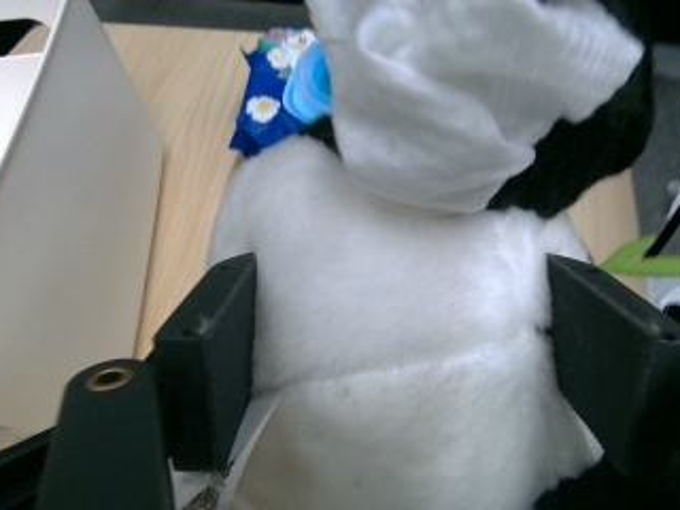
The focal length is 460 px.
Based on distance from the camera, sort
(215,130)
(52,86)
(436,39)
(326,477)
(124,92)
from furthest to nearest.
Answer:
(215,130) → (124,92) → (52,86) → (326,477) → (436,39)

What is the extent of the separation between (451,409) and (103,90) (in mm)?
286

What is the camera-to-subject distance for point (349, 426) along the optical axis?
0.309 feet

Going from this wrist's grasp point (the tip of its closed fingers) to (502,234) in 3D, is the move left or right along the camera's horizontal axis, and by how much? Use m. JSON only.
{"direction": "right", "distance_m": 0.023}

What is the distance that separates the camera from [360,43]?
0.242ft

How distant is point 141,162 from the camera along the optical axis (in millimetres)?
330

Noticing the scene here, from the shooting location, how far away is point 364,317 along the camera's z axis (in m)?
0.097

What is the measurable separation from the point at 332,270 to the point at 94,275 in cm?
19.9

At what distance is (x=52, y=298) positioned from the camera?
215mm

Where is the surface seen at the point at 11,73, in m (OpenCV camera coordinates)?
(-0.235, -0.130, 0.340)

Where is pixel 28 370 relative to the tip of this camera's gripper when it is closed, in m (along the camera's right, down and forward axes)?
(-0.151, 0.043, 0.094)

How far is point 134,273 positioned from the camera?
301 millimetres

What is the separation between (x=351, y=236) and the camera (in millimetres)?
103

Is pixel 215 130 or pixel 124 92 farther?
pixel 215 130

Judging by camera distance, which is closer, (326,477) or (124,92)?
(326,477)

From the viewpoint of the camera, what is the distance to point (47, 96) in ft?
0.737

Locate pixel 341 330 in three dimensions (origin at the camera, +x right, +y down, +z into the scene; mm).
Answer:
(0, 16, 98)

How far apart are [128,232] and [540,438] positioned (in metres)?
0.273

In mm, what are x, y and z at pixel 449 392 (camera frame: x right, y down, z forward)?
(22, 28, 93)

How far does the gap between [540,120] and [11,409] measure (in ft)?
0.802

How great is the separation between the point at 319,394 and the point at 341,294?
0.021m

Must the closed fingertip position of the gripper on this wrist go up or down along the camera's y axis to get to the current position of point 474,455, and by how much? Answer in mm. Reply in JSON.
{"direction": "down", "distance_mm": 34}

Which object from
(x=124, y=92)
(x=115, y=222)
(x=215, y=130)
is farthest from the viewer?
(x=215, y=130)

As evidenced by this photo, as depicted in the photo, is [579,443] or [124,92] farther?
[124,92]

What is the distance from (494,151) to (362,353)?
47mm

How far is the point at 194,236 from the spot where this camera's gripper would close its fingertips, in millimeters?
262

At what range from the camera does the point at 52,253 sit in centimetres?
21.7
